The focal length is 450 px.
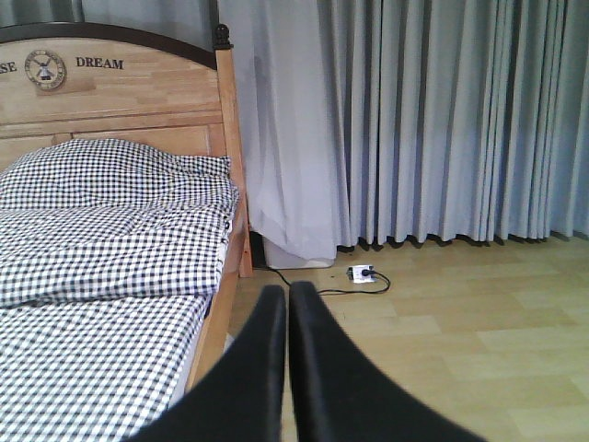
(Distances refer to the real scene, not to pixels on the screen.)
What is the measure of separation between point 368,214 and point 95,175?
1281mm

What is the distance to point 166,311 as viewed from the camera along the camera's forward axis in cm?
102.9

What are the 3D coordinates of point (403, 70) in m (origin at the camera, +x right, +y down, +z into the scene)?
(0.542, -0.598, 2.102)

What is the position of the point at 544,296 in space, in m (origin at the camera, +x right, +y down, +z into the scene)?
(1.059, 0.391, 1.883)

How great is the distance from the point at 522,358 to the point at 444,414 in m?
0.402

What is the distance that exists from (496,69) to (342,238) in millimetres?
1057

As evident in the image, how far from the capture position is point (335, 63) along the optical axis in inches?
80.62

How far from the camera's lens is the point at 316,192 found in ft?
6.881

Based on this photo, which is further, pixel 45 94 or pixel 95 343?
pixel 45 94

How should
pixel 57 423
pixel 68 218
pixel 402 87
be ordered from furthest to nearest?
pixel 402 87 > pixel 68 218 > pixel 57 423

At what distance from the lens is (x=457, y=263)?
2180 millimetres

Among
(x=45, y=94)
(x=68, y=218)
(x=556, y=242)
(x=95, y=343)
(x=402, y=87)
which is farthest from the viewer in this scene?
(x=556, y=242)

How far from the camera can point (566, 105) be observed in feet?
7.043

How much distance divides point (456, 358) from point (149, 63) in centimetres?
159.7

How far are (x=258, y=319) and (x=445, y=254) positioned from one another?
7.682 feet

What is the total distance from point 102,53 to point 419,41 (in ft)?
4.503

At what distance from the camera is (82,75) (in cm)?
185.8

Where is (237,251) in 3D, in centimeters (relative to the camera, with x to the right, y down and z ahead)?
(-18.1, 19.5, 172.8)

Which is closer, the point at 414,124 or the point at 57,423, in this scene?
the point at 57,423

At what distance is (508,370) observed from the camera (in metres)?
1.488

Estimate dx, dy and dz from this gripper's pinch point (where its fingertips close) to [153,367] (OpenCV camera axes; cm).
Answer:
(-24.8, 28.3, 73.6)

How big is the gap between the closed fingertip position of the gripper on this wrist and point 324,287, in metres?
1.956

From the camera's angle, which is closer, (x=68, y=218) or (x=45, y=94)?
(x=68, y=218)

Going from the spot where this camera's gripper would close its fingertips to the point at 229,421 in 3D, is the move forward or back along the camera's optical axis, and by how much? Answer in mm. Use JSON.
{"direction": "back", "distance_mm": 58}

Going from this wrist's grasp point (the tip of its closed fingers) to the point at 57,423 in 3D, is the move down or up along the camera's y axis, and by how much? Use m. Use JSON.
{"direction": "down", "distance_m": 0.329}

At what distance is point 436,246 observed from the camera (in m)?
2.370

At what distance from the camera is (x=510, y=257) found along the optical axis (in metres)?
2.213
